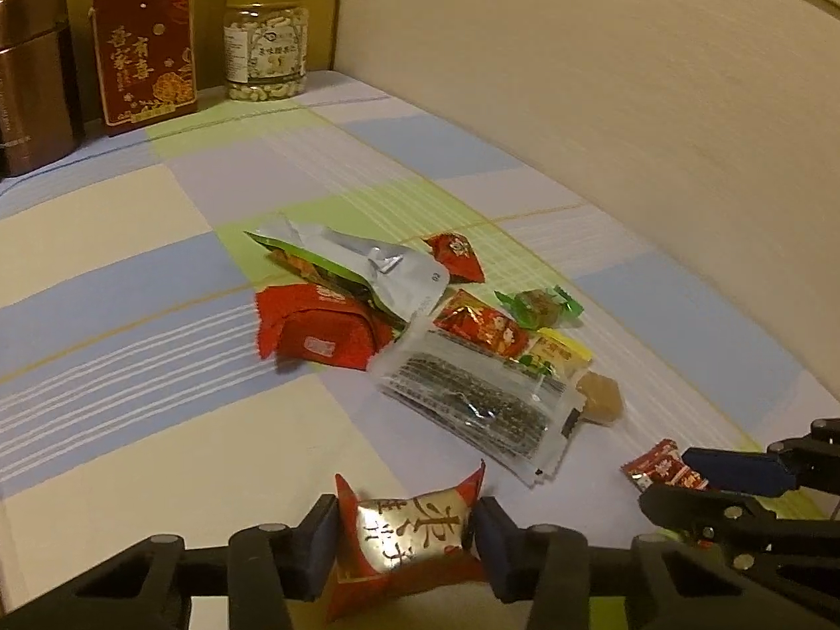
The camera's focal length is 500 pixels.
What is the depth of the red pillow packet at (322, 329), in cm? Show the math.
Physical span: about 3.4 cm
Endpoints: (319, 362), (327, 288)
Span in pixels = sqrt((327 - 319)^2 + (362 - 288)^2) = 74 px
Depth = focal length * physical span / span in pixels = 500 * 3.4 / 74 = 23.0 cm
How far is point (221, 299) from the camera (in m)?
0.255
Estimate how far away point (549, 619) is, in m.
0.067
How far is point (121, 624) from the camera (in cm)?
5.8
